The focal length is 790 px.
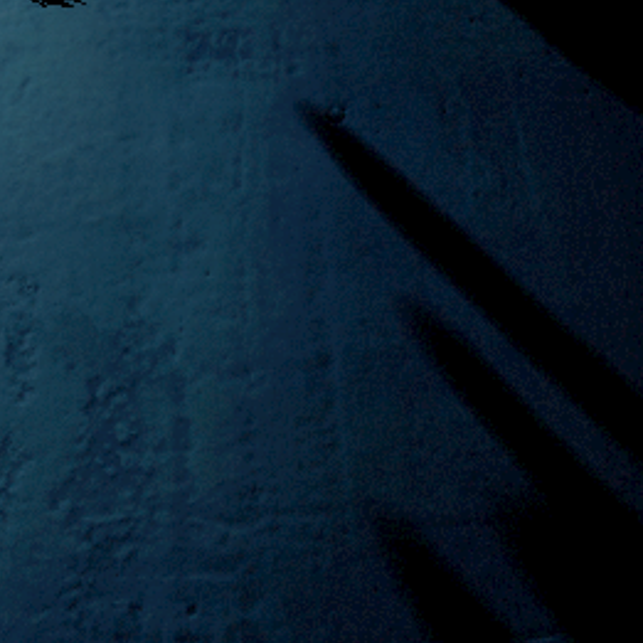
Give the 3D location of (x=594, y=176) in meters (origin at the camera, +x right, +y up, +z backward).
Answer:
(0.66, 0.35, -1.89)

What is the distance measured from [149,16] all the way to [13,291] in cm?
76

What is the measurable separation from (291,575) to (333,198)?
82 cm

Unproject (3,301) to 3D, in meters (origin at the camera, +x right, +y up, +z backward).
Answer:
(-0.67, 0.05, -1.67)

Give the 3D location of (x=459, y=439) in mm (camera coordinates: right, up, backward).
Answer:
(291, -246, -1679)

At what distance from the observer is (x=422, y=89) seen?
6.28ft

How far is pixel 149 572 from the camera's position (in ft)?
5.08

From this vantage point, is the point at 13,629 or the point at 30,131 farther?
the point at 30,131

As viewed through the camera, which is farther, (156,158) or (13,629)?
(156,158)

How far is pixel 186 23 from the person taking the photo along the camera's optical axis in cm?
191

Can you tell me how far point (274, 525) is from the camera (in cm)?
159

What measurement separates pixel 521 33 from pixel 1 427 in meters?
1.55

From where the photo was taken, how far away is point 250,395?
1663 millimetres

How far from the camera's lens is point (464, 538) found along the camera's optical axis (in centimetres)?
162

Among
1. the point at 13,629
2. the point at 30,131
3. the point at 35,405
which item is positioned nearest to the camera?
the point at 13,629

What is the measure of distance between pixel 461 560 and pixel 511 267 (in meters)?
0.65

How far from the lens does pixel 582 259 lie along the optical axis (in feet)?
5.99

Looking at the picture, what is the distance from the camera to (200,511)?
159 centimetres

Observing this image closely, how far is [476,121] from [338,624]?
118 cm

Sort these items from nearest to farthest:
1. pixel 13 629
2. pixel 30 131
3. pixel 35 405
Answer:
pixel 13 629
pixel 35 405
pixel 30 131

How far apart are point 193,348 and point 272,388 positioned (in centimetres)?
19

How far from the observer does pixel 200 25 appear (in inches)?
75.1
